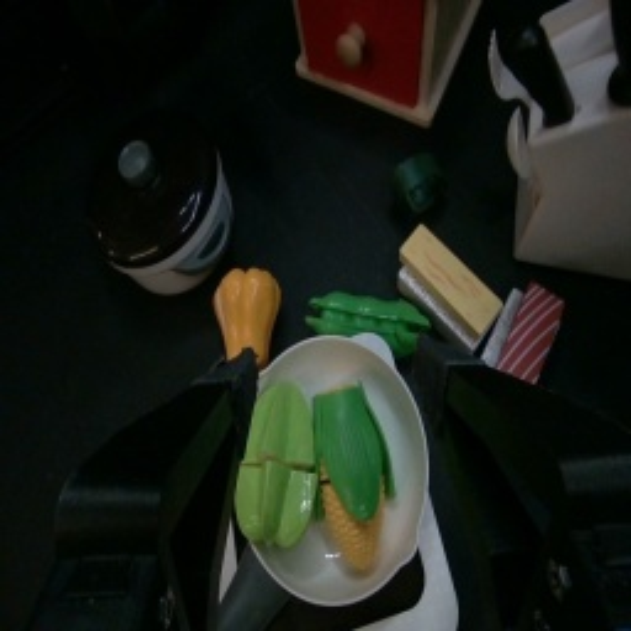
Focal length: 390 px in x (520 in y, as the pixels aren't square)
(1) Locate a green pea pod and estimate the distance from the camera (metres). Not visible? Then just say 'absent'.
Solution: (366, 314), 0.290 m
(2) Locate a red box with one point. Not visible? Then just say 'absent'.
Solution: (383, 45)
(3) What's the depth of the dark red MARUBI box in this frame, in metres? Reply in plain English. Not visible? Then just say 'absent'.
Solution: absent
